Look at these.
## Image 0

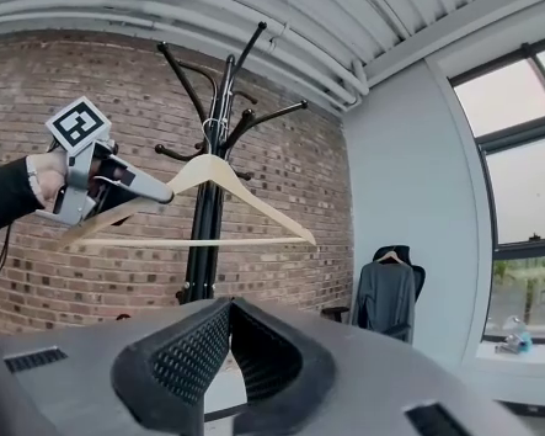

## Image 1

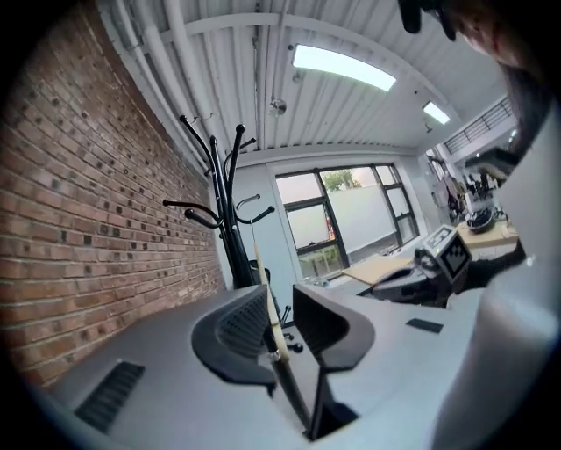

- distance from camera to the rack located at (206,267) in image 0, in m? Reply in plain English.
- The camera is 0.307 m from the rack located at (206,267) in image 0.
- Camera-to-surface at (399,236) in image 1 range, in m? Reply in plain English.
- 2.561 m from the camera.
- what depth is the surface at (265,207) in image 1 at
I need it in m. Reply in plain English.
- I'd estimate 2.085 m.
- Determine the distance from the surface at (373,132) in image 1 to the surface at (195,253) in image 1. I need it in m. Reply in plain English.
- Approximately 3.711 m.
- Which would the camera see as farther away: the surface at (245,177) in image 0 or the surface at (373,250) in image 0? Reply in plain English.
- The surface at (373,250) in image 0 is deeper.
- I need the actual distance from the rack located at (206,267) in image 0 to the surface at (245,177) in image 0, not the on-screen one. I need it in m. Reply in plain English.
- Roughly 0.265 m in a straight line.
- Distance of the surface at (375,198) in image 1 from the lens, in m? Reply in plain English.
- About 2.726 m.
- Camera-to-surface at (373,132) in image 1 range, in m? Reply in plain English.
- Looks like 2.130 m.
